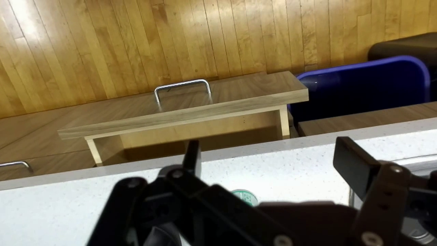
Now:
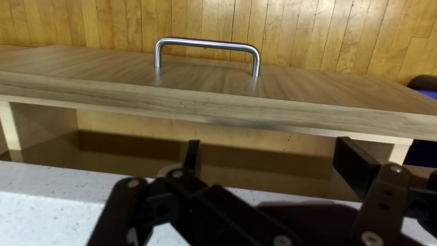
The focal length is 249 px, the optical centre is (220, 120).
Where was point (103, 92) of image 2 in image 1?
[135, 121]
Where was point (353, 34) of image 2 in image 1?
[309, 27]
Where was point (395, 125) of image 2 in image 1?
[269, 101]
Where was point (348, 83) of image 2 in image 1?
[259, 83]
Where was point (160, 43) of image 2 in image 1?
[156, 90]
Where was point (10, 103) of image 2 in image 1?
[93, 139]
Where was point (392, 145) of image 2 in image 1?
[278, 110]
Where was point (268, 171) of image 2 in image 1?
[238, 144]
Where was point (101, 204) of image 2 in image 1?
[147, 169]
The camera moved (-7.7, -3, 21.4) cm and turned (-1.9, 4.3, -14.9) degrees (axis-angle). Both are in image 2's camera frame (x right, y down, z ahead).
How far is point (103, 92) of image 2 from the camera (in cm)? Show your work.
In image 1: (135, 121)
Lens distortion: small
Corrected for the turn = (135, 121) rotated by (1.9, -4.3, 14.9) degrees = (117, 88)
Shift in x = 117 - 103 = 14 px
Pixels from centre = 117 - 220 = -103 px
Depth = (focal length * move right - pixels from centre * move ahead) / shift = (249 * (-7.7) - (-103) * 21.4) / 14 = (-1917.3 - (-2204.2)) / 14 = 286.9 / 14 = 20.5 cm
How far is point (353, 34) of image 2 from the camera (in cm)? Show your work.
In image 1: (309, 27)
Lens distortion: small
Corrected for the turn = (309, 27) rotated by (1.9, -4.3, 14.9) degrees = (311, 44)
Shift in x = 311 - 353 = -42 px
Pixels from centre = 311 - 220 = 91 px
Depth = (focal length * move right - pixels from centre * move ahead) / shift = (249 * (-7.7) - 91 * 21.4) / (-42) = (-1917.3 - 1947.4) / (-42) = -3864.7 / (-42) = 92.0 cm
